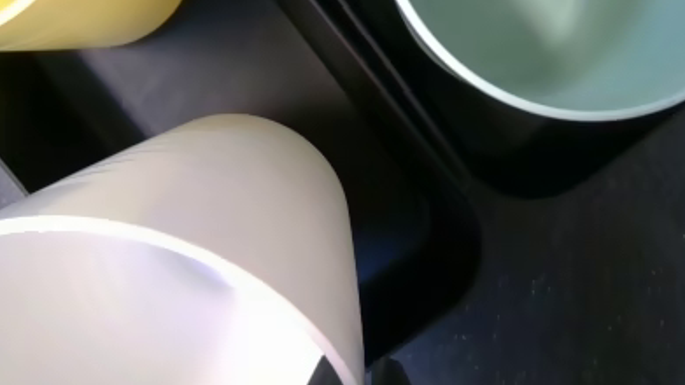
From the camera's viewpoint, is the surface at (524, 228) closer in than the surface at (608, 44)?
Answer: no
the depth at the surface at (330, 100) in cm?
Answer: 17.8 cm
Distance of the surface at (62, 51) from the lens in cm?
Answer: 17.4 cm
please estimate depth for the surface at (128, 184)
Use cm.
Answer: 8.5 cm
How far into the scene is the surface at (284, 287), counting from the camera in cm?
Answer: 7.7 cm
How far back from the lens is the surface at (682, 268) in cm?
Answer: 18.2 cm
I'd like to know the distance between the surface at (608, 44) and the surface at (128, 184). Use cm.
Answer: 13.2 cm
